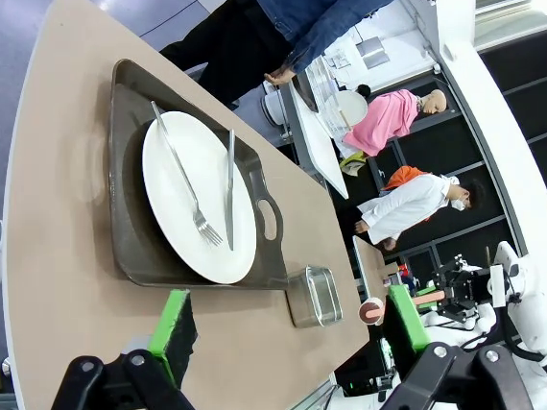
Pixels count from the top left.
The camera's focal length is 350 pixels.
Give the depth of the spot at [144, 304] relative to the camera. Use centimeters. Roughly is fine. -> Judging by eye, the spot at [144, 304] is 34 cm from the camera.
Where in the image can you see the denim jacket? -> [304, 4]
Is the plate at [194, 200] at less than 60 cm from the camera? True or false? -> True
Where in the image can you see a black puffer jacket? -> There isn't a black puffer jacket in this view.
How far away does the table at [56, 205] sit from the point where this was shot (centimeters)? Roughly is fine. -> Judging by eye, the table at [56, 205] is 27 cm from the camera.
